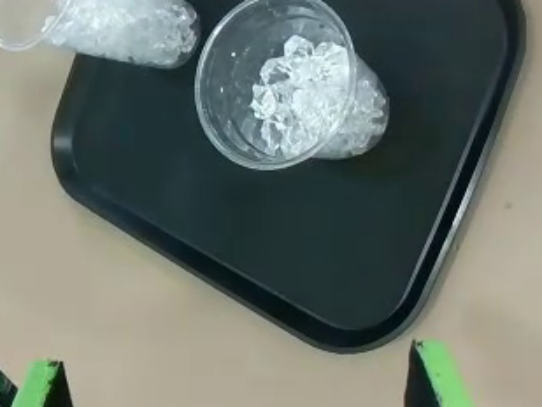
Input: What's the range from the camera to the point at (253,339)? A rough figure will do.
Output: 45 cm
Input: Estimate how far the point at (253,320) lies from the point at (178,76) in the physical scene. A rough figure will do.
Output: 20 cm
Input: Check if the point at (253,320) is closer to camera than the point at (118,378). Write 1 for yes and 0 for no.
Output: 1
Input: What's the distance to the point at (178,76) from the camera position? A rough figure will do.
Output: 49 cm
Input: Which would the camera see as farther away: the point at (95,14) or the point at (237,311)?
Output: the point at (237,311)
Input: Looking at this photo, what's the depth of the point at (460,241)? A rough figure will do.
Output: 37 cm
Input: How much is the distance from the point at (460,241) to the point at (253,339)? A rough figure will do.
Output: 16 cm
